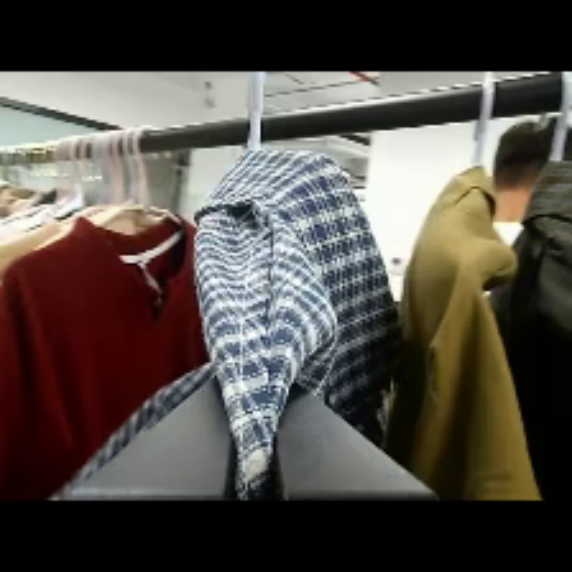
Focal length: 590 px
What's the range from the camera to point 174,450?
107 mm

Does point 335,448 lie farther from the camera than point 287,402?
no

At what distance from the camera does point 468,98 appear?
447 mm

